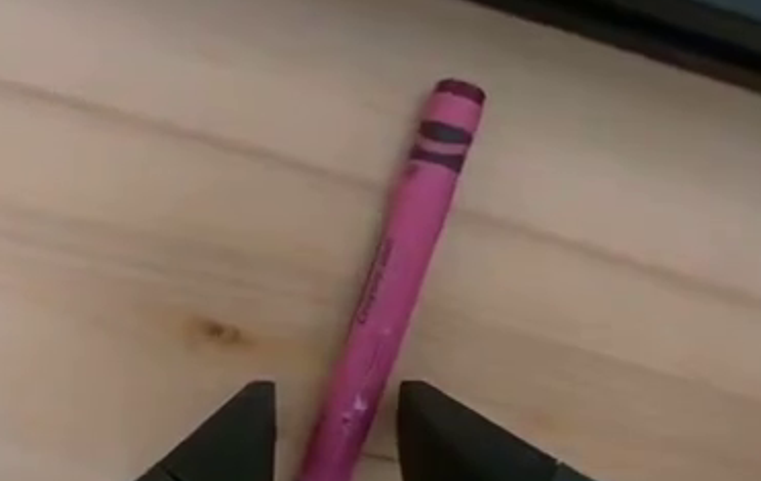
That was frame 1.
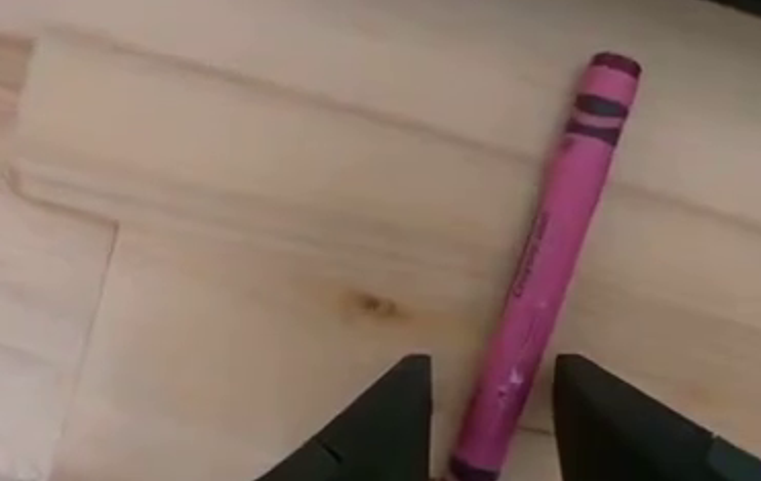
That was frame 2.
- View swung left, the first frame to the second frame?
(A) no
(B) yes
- (B)
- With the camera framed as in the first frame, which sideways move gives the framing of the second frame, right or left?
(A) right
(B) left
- (B)
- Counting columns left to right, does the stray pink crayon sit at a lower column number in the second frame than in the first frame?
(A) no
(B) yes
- (A)
